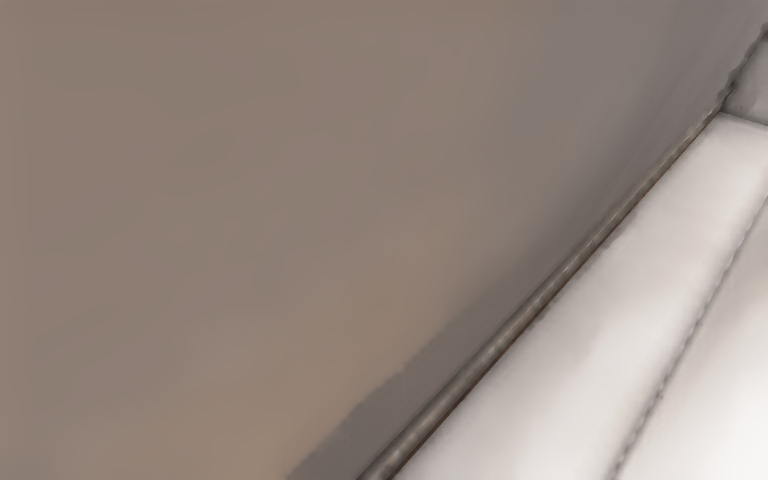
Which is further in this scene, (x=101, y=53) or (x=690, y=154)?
(x=690, y=154)

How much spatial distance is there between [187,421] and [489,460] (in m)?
0.527

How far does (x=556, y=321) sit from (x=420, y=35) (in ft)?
2.307

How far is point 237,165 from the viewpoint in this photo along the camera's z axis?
11.3cm

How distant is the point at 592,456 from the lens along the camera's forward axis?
55.6 centimetres

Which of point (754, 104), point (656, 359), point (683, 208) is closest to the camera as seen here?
point (656, 359)

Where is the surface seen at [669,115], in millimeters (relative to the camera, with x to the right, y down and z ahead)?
(514, -224, 659)

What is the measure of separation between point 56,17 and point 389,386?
1.118 feet

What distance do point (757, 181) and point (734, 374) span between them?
3.011 ft

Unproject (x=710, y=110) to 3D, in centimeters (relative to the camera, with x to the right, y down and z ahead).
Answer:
(97.4, -38.6, 109.2)

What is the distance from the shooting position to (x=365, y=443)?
401mm

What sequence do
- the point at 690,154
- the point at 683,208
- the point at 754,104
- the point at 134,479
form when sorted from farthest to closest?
1. the point at 754,104
2. the point at 690,154
3. the point at 683,208
4. the point at 134,479

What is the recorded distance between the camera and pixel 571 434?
57.7cm

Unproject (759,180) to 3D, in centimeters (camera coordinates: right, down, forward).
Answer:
(103.1, -16.3, 100.5)

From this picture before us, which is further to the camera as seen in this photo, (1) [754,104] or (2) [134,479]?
(1) [754,104]

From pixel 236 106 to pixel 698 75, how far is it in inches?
33.24

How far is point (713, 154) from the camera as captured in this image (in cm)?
109.2

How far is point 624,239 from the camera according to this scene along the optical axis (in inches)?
33.91

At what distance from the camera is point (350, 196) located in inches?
6.24

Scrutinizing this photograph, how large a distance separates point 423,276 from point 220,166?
0.179m

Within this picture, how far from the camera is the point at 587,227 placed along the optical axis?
69.2 centimetres

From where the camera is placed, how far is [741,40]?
0.801 m

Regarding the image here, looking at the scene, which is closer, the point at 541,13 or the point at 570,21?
the point at 541,13
